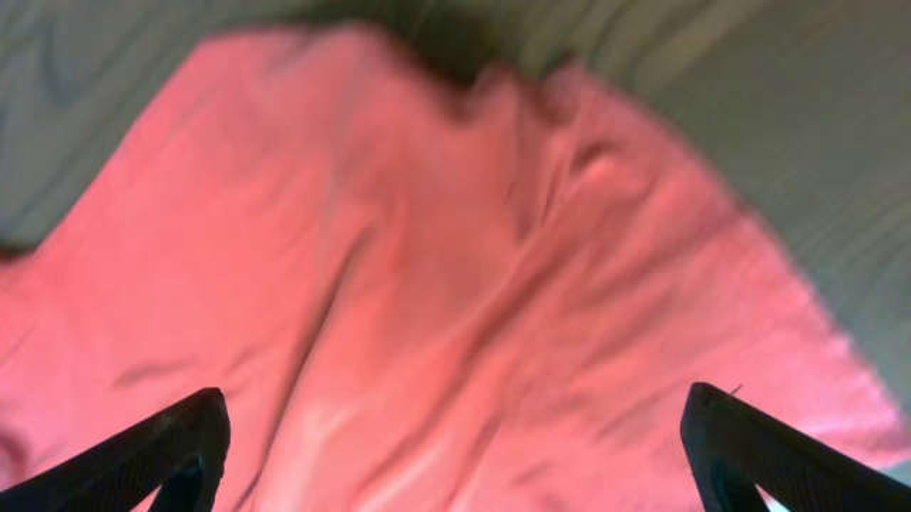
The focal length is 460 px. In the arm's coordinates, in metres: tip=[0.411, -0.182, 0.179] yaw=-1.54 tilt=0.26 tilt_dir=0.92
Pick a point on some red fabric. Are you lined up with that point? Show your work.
Red fabric: pixel (453, 270)
Going straight down, the gripper lands at: (518, 231)
Offset right in the picture ~ -0.039 m
Offset up in the picture ~ -0.028 m
Picture right, in the arm's axes = (cos(yaw), sin(yaw)) = (cos(-1.54), sin(-1.54)) = (0.031, -1.000)
Picture up, in the arm's axes = (-sin(yaw), cos(yaw)) = (1.000, 0.031)
Move = offset right * picture right + offset up * picture up = -0.039 * (0.031, -1.000) + (-0.028) * (1.000, 0.031) = (-0.029, 0.038) m
Target = tip + move = (0.411, -0.182) + (-0.029, 0.038) = (0.382, -0.144) m
Distance to move = sqrt((-0.029)**2 + 0.038**2) = 0.048 m
Lined up (within 0.02 m)? 0.048 >= 0.02, so no
